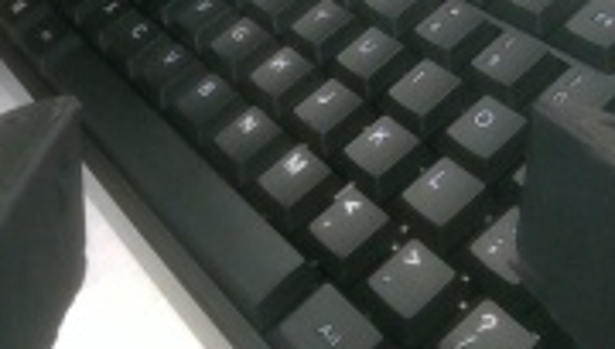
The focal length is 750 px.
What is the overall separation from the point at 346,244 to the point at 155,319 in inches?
2.19

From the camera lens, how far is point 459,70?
7.40 inches

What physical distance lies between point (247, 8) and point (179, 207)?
0.068 m

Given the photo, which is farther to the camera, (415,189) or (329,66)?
(329,66)

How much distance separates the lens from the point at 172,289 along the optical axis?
190 mm

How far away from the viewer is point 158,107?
20.7 cm

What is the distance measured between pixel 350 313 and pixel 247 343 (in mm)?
24

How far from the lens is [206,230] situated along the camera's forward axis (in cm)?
17.6

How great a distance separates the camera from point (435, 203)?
0.163 metres

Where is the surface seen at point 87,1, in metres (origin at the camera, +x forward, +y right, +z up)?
(0.238, -0.073, 0.057)

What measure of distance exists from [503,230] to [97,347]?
0.331 feet

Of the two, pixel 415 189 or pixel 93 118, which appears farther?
pixel 93 118

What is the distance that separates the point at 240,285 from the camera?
0.542 feet

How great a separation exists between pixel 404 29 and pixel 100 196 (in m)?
0.098

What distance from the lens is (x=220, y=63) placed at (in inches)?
8.12

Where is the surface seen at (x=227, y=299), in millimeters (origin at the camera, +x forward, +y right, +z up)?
(168, -18, -27)

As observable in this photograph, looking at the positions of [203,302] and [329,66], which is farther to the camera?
[329,66]

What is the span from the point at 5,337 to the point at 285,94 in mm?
128

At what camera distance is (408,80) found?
7.24 inches

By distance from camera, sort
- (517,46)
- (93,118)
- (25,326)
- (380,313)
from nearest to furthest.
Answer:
(25,326) < (380,313) < (517,46) < (93,118)

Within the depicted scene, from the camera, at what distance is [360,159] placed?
0.174 metres

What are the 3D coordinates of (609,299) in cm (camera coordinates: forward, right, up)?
(8.5, 3.2, -1.3)

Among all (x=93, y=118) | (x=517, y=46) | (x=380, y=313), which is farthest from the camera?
(x=93, y=118)
